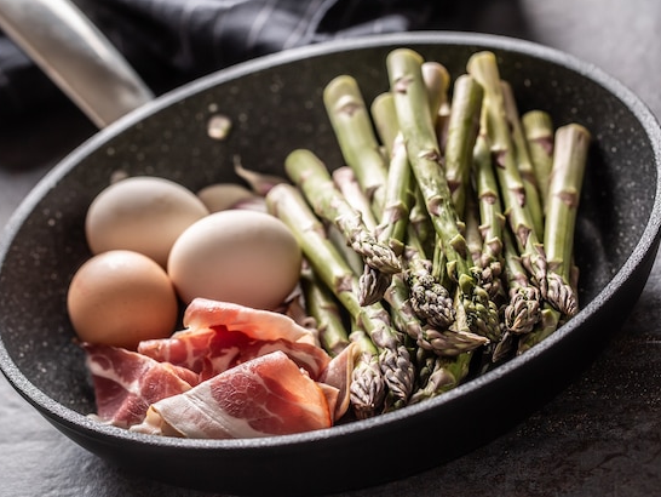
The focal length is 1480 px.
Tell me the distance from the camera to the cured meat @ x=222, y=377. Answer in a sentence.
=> Measured from the camera, the cured meat @ x=222, y=377 is 561 mm away.
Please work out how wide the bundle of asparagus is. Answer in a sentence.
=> The span of the bundle of asparagus from edge to edge is 127 mm.
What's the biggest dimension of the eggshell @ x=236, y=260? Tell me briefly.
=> The longest side of the eggshell @ x=236, y=260 is approximately 55 mm.
